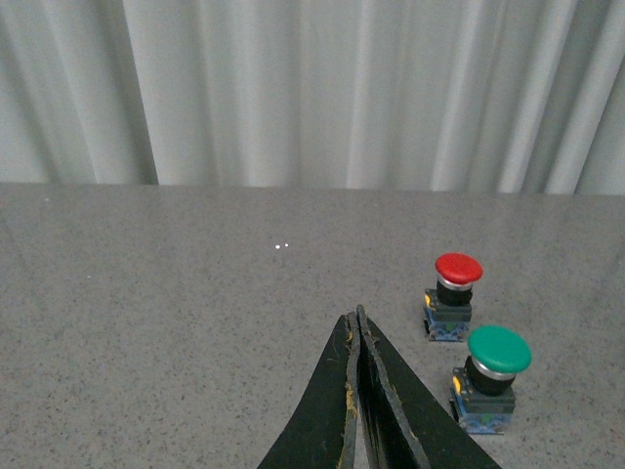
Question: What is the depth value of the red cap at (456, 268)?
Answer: Looks like 12.9 inches.

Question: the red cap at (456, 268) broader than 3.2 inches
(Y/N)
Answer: N

